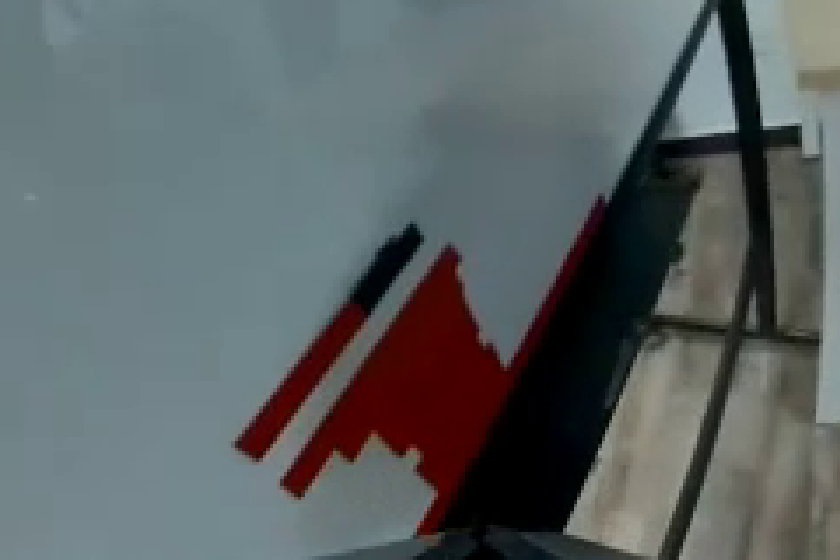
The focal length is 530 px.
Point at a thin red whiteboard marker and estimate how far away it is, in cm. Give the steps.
Pixel: (334, 344)
Opposite edges: (246, 454), (414, 230)
Apparent size = sqrt((414 - 246)**2 + (454 - 230)**2) = 280 px
Actual size ~ 9.3 cm
Distance from the camera = focal length * actual size / apparent size = 530 * 9.3 / 280 = 17.6 cm
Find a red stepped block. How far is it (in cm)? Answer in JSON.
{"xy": [439, 393], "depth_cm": 20.4}
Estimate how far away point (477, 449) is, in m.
0.225
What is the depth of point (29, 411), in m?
0.097
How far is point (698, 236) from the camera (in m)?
1.299
